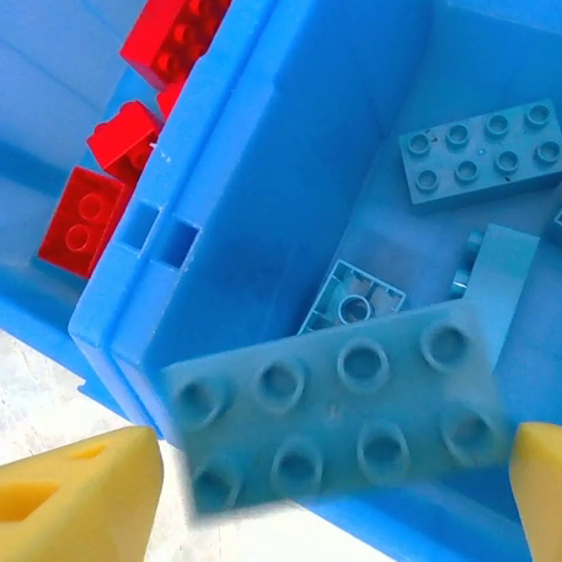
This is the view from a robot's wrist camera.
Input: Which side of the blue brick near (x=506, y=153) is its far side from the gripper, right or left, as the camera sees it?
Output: right
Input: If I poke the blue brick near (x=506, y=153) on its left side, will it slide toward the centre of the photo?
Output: no
